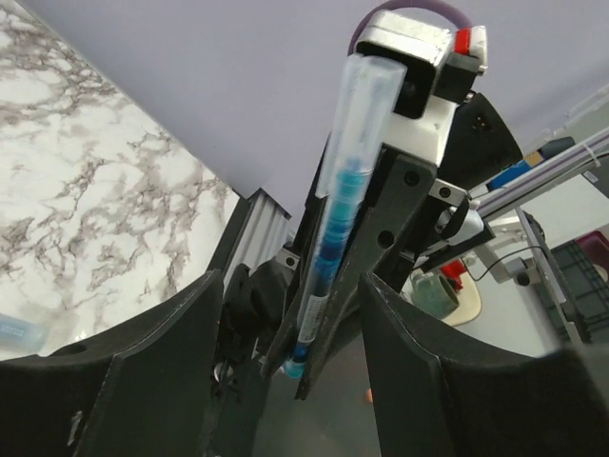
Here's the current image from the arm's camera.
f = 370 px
Find the depth of point [409, 363]. In inches, please. Use a full sentence. Looking through the camera, point [409, 363] is about 2.9 inches away.
Need to know the nearer one: point [39, 285] or point [256, 140]. Use a full sentence. Between point [39, 285] and point [256, 140], the lens is nearest to point [39, 285].
From the camera's point of view, is point [517, 347] more than 160 inches away? Write 1 for yes and 0 for no. 0
From the camera, how far is point [60, 215] in inches? Use a full sentence. Point [60, 215] sits 17.0 inches from the camera.
Which one is more distant from the lens: point [392, 379] or point [347, 226]? Use a full sentence. Of point [392, 379] and point [347, 226], the more distant from the viewpoint is point [347, 226].
How far does point [392, 379] sit from point [39, 285] in inches? Use a full sentence. Taking depth into account, point [39, 285] and point [392, 379] are 16.2 inches apart.
